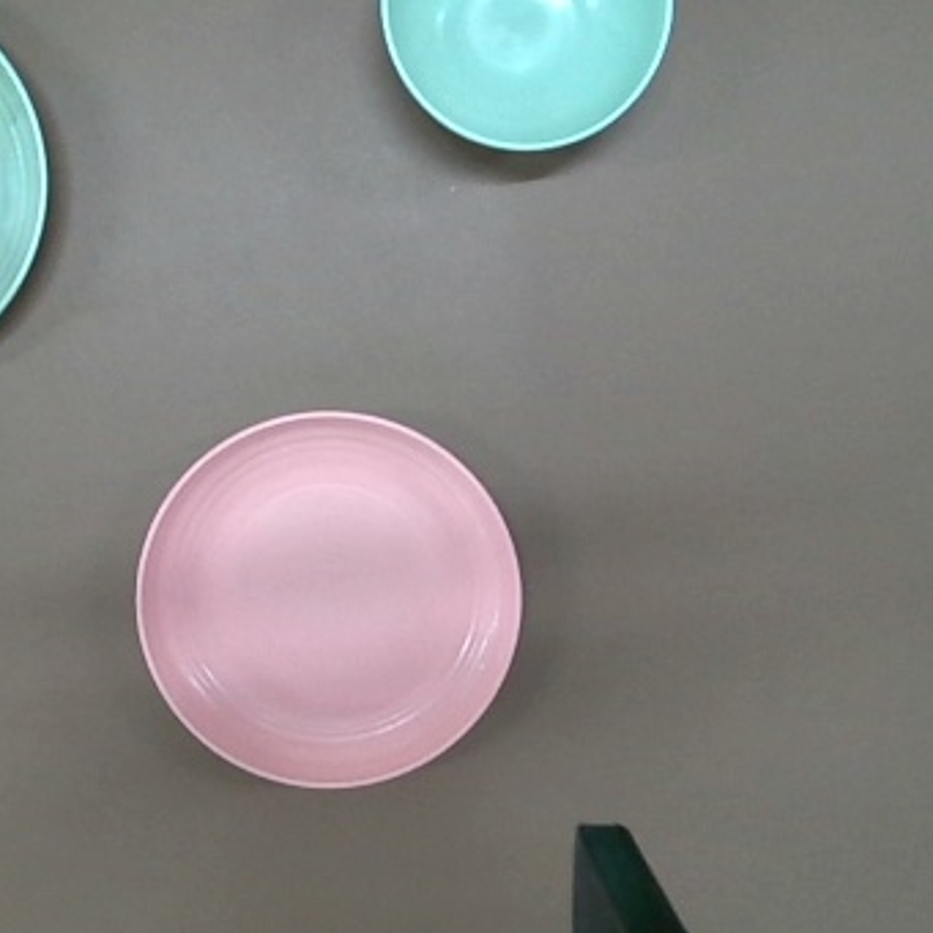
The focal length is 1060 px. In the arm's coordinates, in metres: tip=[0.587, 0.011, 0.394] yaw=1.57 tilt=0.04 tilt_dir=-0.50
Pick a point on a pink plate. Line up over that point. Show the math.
Pink plate: at (332, 595)
Going straight down, the gripper lands at: (328, 473)
Error right in the picture ≈ 0.001 m
Error up in the picture ≈ -0.065 m
Picture right, in the arm's axes = (cos(yaw), sin(yaw)) = (cos(1.57), sin(1.57)) = (0.001, 1.000)
Picture up, in the arm's axes = (-sin(yaw), cos(yaw)) = (-1.000, 0.001)
Move = error right × picture right + error up × picture up = 0.001 × (0.001, 1.000) + (-0.065) × (-1.000, 0.001) = (0.065, 0.001) m
New position = tip + move = (0.587, 0.011) + (0.065, 0.001) = (0.652, 0.012) m
Distance to move = √(0.065² + 0.001²) = 0.065 m
Already lined up (within 0.02 m)? 0.065 ≥ 0.02, so no
